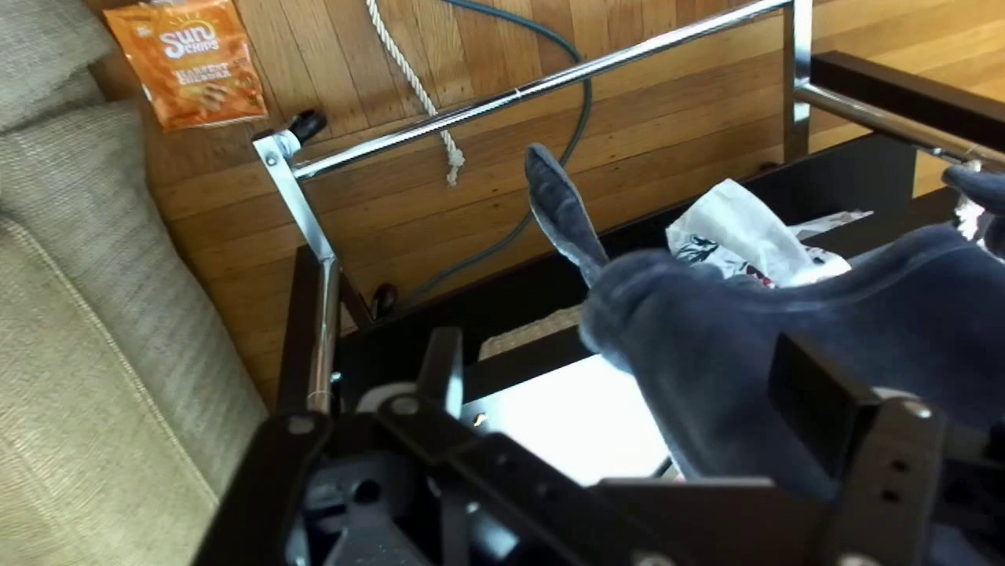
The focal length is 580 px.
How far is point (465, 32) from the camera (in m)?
0.77
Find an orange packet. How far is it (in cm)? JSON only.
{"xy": [183, 38], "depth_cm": 69.6}
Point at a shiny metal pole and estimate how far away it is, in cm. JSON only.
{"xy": [319, 167], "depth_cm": 72.1}
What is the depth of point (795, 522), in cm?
8.7
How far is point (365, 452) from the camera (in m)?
0.11
